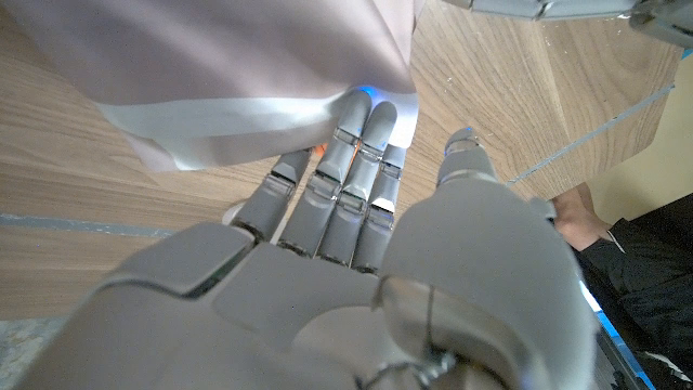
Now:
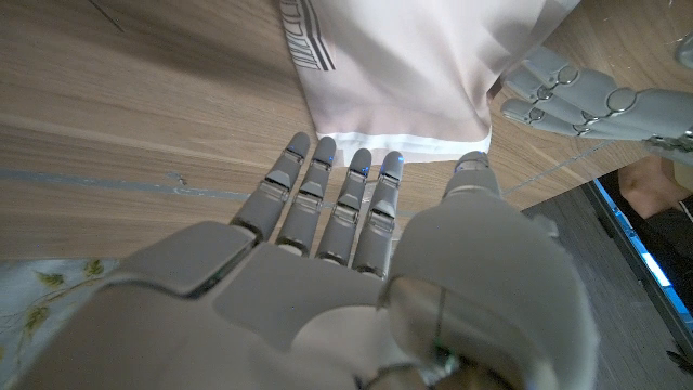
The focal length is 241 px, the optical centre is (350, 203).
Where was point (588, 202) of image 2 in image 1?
hidden
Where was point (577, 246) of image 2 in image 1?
hidden
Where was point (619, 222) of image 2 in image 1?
hidden
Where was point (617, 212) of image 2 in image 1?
hidden
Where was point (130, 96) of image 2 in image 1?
out of view
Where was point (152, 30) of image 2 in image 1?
out of view
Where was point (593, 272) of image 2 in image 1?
hidden
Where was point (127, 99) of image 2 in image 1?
out of view
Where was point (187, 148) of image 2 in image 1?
out of view
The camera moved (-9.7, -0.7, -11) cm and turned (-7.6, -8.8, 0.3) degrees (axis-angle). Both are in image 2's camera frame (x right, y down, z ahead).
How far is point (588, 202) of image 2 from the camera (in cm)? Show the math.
Match in image 1: hidden, so can't triangulate
Estimated depth ≈ 147.6 cm
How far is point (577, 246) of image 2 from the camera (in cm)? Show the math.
Match in image 1: hidden, so can't triangulate
Estimated depth ≈ 149.3 cm
